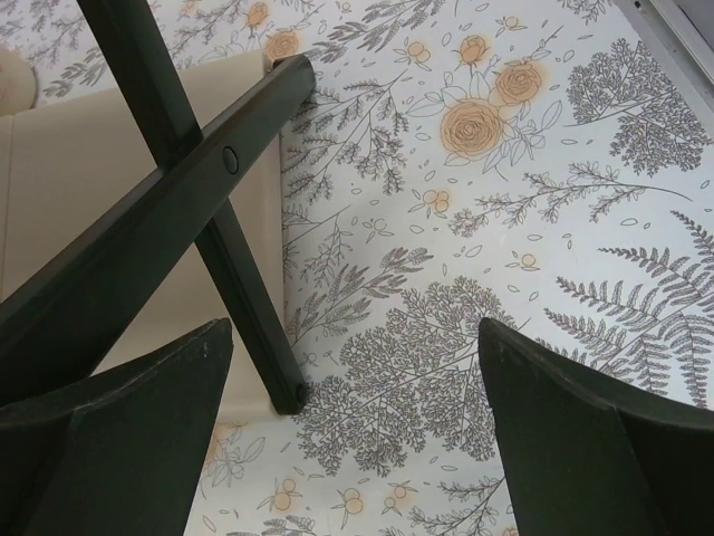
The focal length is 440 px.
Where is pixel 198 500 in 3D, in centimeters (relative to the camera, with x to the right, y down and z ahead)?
(-10.7, 15.3, 29.2)

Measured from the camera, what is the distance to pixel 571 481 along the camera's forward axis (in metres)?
0.084

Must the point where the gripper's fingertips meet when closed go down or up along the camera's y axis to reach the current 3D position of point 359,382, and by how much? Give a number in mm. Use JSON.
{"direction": "down", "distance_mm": 50}

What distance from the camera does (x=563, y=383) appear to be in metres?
0.089

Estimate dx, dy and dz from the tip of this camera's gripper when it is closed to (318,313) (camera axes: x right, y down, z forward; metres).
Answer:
(-0.024, 0.007, 0.140)

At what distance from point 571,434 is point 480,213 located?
20.2cm

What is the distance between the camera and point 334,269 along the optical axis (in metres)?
0.291

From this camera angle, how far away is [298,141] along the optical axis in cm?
31.3

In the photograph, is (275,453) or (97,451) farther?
(275,453)

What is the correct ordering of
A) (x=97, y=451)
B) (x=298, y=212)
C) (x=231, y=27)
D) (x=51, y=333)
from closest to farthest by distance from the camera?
1. (x=97, y=451)
2. (x=51, y=333)
3. (x=298, y=212)
4. (x=231, y=27)

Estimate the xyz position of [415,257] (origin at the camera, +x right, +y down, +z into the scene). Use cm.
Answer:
(3.7, -1.0, 27.8)

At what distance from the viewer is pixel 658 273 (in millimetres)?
239

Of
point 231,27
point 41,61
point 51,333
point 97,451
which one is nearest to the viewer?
point 97,451

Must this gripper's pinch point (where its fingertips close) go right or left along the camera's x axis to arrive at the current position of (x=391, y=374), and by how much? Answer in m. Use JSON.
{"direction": "right", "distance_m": 0.022}

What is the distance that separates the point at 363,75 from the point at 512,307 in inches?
7.43

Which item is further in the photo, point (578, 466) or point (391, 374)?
point (391, 374)

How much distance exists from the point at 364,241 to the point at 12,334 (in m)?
0.209

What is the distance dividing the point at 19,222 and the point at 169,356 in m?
0.328

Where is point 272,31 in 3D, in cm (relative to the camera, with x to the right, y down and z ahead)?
(-6.5, -18.5, 33.4)

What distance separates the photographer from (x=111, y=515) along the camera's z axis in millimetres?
78

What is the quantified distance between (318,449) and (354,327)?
0.080m

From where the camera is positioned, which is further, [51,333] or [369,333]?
[369,333]

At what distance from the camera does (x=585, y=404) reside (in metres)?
0.079

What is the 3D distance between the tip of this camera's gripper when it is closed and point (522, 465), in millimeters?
66

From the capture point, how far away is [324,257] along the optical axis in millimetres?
294

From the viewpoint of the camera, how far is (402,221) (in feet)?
0.931

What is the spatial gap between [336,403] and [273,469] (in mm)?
60
